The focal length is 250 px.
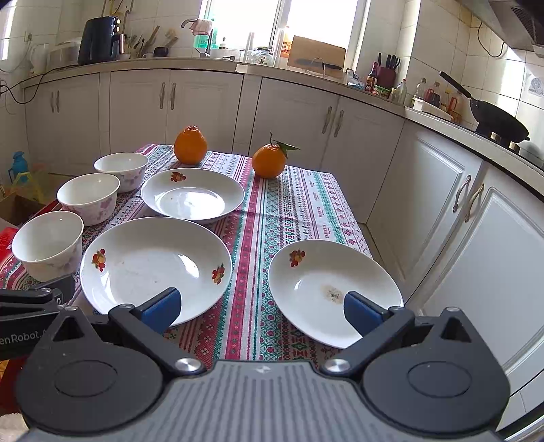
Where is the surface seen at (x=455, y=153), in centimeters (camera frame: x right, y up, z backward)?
(70.2, 29.2, -69.5)

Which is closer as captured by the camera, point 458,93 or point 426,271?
point 426,271

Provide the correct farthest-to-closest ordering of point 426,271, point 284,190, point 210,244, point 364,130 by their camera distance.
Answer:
1. point 364,130
2. point 426,271
3. point 284,190
4. point 210,244

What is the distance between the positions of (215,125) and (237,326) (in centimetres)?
114.7

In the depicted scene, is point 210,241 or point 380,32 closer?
point 210,241

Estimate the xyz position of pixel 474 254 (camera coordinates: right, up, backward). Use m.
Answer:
(0.662, -0.066, -0.588)

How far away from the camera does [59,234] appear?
0.875 feet

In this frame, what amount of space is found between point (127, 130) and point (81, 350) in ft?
4.827

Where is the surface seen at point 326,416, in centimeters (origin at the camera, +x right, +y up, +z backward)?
(1.3, -3.6, -3.9)

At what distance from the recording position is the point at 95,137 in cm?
119.8

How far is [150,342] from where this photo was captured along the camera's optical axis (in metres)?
0.065

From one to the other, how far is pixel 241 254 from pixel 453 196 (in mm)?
804

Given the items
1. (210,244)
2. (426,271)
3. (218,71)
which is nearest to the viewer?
(210,244)

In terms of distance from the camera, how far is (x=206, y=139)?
4.016ft

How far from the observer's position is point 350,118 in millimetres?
1115

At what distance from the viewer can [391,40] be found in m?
1.191

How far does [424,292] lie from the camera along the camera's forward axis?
81.6 centimetres

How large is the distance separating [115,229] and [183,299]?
5.43 inches

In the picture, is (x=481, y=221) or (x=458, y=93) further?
(x=458, y=93)

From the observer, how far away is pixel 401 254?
103.4 cm

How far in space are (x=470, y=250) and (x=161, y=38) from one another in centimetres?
203.4

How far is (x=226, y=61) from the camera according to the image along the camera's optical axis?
96.1 cm

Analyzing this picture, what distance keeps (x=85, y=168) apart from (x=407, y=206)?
1870 mm
